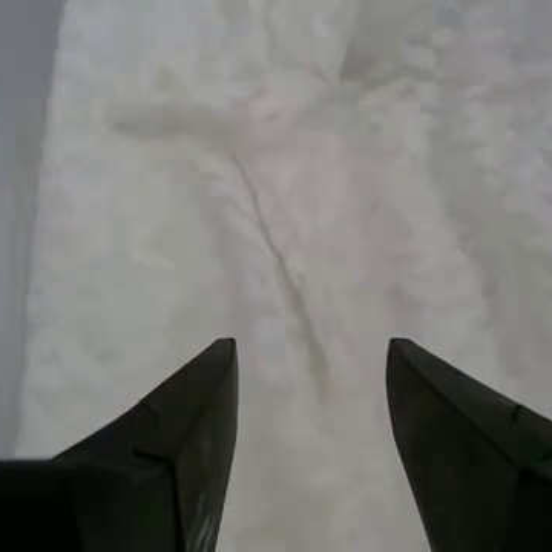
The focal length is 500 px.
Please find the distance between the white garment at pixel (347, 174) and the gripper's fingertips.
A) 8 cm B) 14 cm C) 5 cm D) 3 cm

B

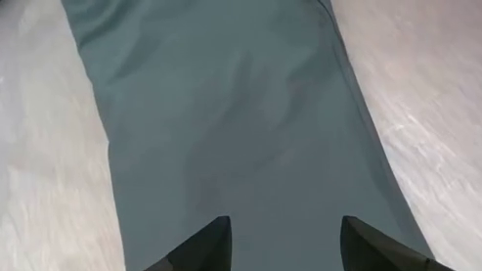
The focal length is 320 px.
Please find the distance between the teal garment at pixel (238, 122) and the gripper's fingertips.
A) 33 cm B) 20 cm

B

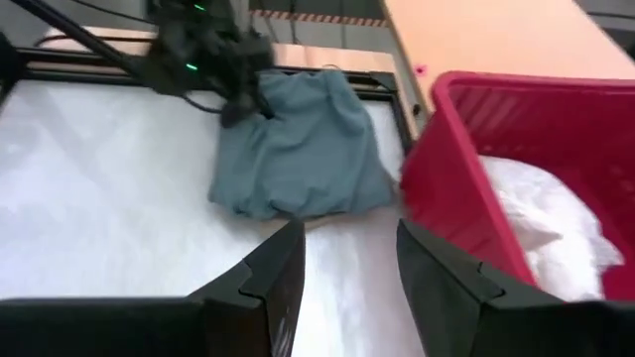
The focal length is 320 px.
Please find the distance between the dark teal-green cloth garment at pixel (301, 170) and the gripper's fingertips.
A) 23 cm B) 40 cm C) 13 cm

B

